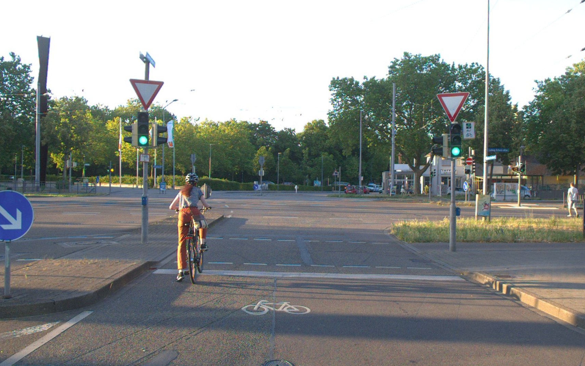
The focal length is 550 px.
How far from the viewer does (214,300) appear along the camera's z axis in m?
7.58

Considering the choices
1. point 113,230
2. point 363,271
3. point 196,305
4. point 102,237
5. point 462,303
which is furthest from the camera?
point 113,230

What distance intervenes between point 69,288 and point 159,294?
1196 millimetres

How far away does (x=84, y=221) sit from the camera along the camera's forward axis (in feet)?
70.2

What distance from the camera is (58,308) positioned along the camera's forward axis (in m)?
6.80

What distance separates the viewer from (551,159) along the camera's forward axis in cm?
6193

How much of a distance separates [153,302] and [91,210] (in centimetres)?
2071

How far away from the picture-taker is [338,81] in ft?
223

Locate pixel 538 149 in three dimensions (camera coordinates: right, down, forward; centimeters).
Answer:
(3144, -403, 6995)

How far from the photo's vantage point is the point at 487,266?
11.2m

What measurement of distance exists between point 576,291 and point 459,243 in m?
8.07

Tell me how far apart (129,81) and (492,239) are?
11092 millimetres

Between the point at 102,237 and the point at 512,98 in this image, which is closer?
the point at 102,237

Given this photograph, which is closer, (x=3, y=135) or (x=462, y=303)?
(x=462, y=303)

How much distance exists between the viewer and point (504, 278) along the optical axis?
9153 mm

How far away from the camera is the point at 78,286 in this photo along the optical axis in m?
7.70

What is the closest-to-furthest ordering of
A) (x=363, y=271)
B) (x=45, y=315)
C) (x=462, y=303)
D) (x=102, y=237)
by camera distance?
1. (x=45, y=315)
2. (x=462, y=303)
3. (x=363, y=271)
4. (x=102, y=237)

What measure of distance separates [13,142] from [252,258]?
220ft

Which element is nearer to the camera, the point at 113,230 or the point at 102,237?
the point at 102,237

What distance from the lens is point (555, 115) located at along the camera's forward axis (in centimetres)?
6112

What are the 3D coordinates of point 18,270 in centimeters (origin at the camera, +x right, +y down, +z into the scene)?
(-444, 135, 908)

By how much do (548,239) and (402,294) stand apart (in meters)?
10.1

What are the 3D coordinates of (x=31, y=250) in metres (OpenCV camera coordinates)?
(-6.09, 1.50, 13.08)
